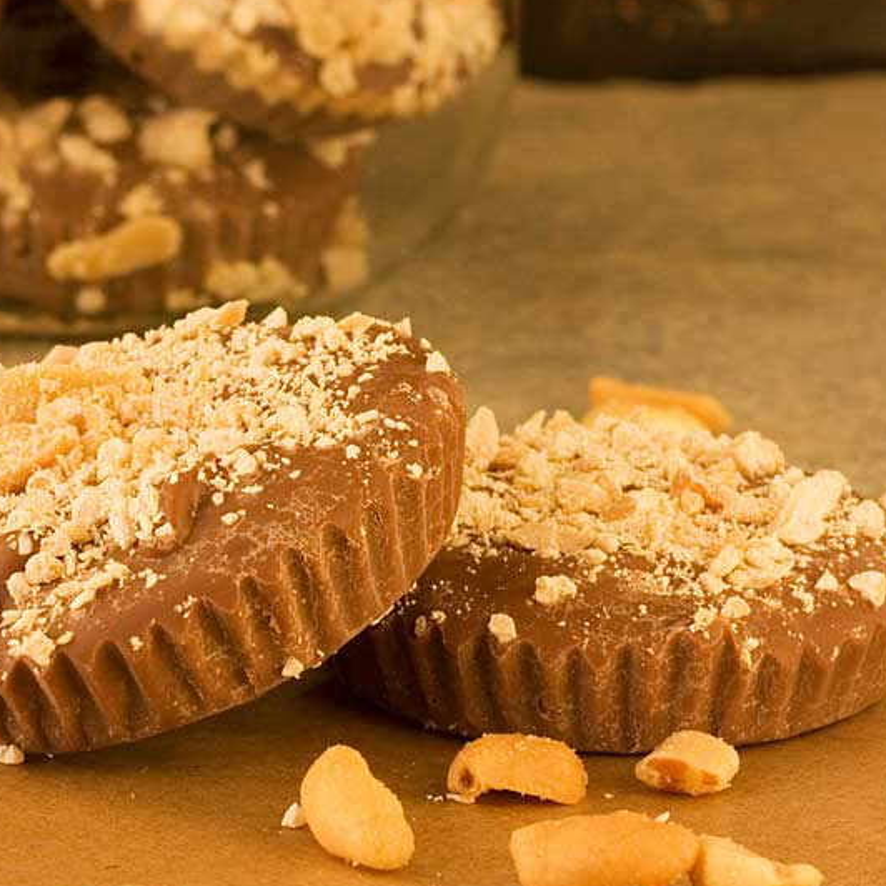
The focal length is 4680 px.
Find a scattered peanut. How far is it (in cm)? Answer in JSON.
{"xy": [600, 860], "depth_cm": 35.3}
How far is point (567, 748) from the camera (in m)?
0.38
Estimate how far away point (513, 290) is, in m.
0.52
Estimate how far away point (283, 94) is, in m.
0.46
